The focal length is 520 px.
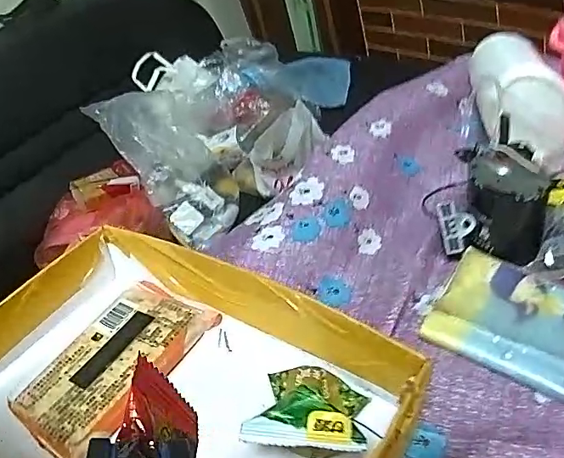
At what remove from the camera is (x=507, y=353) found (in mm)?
261

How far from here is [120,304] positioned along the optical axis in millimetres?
298

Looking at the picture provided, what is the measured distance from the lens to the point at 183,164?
3.139ft

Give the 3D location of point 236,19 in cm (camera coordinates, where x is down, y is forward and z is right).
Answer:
(-71.8, 169.1, -11.6)

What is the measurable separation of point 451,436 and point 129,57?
1.14 m

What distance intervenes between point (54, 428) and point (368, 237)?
0.24m

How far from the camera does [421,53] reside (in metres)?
1.21

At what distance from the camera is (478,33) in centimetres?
106.7

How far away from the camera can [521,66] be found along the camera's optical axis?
38.4 centimetres

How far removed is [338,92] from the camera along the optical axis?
45.09 inches

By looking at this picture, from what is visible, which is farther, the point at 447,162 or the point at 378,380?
the point at 447,162

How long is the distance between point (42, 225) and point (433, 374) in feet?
2.90

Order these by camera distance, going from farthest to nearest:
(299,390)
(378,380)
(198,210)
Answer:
(198,210) > (378,380) > (299,390)

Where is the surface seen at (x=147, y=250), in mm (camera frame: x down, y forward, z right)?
(13, 318, -83)

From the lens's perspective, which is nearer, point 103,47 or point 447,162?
point 447,162

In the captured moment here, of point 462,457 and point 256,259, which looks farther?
point 256,259

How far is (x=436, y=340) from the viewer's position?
0.28 meters

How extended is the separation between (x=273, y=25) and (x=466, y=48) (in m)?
0.67

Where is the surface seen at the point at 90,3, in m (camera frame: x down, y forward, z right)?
(-0.567, 1.137, -0.423)

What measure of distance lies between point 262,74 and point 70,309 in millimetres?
886

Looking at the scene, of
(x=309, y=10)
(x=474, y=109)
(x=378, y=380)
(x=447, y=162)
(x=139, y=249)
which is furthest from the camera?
(x=309, y=10)

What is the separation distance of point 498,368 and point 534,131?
0.712ft

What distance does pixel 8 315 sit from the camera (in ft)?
0.93
